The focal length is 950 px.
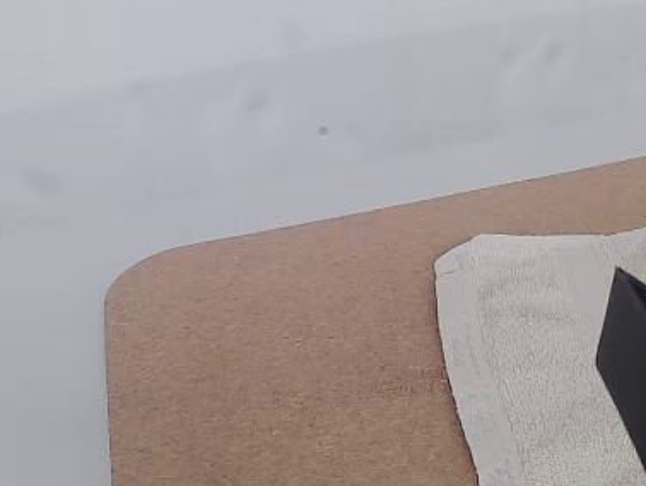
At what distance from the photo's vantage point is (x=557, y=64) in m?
0.800

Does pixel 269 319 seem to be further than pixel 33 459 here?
Yes

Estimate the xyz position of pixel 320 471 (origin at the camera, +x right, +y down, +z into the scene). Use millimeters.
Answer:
(0, 85, 342)

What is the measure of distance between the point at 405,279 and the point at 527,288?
0.182ft

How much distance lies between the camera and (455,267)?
0.420 metres

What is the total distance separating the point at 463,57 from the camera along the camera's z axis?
2.552ft

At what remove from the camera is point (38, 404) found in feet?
1.255

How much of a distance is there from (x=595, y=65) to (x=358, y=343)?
515mm

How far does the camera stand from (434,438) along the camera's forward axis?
0.350m

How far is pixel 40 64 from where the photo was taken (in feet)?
2.299

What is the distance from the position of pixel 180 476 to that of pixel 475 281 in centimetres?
15.5

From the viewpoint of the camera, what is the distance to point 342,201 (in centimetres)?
47.7

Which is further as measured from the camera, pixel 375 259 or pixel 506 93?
pixel 506 93

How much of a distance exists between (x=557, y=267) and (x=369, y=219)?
9.8 cm

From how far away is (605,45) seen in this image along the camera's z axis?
2.617ft

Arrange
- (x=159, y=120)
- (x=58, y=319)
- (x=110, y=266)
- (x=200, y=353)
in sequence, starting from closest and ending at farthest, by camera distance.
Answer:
(x=200, y=353) < (x=58, y=319) < (x=110, y=266) < (x=159, y=120)

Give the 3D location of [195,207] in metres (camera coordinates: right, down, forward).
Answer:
(-0.065, -0.018, 0.484)

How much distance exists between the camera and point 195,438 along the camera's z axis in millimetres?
360

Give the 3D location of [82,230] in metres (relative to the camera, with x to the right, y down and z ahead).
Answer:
(-0.124, -0.006, 0.479)

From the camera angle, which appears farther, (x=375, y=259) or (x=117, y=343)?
(x=375, y=259)

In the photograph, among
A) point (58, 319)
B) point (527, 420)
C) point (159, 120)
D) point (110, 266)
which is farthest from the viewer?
point (159, 120)

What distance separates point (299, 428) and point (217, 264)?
0.371 ft

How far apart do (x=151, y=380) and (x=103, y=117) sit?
16.04 inches
